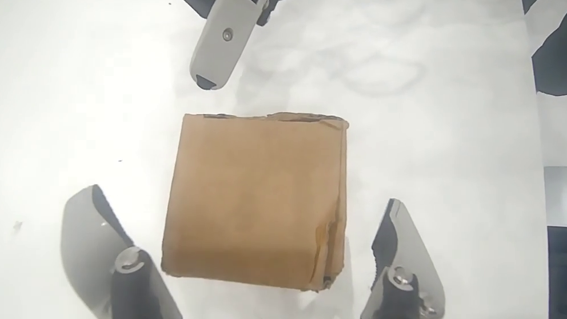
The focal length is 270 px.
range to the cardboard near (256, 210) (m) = 0.126
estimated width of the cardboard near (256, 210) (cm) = 8.3
